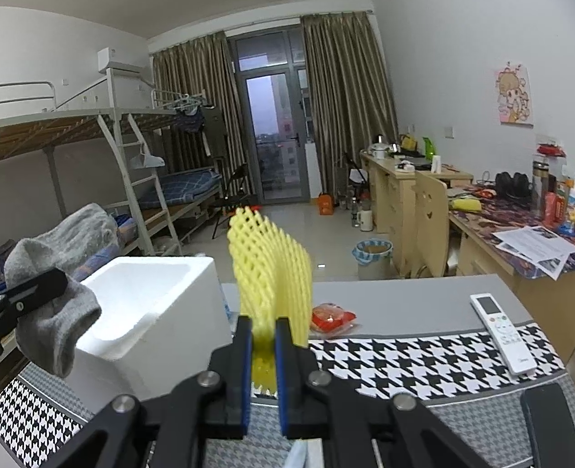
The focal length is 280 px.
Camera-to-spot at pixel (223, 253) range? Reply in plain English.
The depth is 2555 millimeters.
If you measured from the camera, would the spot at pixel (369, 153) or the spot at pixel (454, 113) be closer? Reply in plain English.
The spot at pixel (454, 113) is closest.
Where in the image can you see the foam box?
(167, 302)
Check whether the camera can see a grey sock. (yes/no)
Yes
